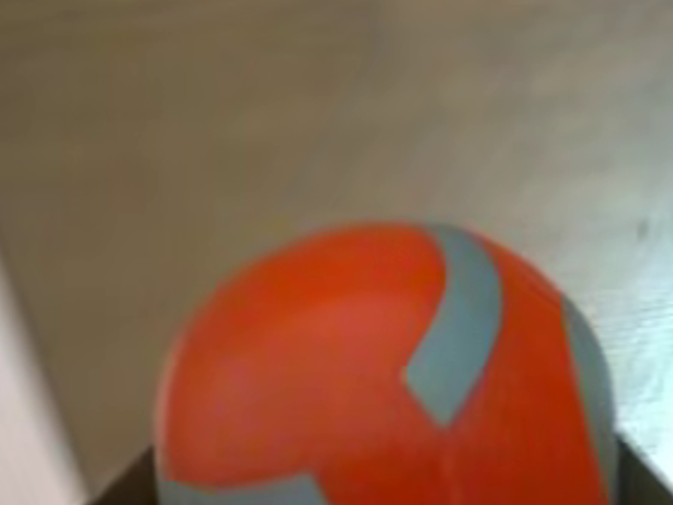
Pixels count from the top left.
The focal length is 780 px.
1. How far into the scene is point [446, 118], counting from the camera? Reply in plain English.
About 214 millimeters from the camera.
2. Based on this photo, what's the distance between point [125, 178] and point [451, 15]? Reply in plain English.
The distance is about 104 millimeters.
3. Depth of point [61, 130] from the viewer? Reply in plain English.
It's roughly 223 millimeters from the lens.
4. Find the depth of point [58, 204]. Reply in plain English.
Looks like 232 millimeters.
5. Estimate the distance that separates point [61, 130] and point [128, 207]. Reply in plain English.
Around 29 millimeters, point to point.
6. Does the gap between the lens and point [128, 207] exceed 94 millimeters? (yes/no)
yes
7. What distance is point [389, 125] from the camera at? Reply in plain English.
Looks like 216 millimeters.
